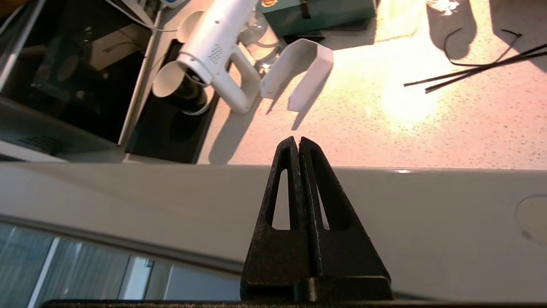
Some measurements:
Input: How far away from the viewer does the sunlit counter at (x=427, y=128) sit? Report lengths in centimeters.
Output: 45.2
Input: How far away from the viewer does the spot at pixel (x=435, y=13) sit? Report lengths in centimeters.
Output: 52.1
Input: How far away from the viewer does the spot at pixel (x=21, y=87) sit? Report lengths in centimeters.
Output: 56.1
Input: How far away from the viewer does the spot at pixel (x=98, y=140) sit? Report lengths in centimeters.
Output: 70.2
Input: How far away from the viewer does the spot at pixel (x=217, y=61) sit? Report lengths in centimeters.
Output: 50.2
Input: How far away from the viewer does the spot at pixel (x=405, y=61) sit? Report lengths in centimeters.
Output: 51.2
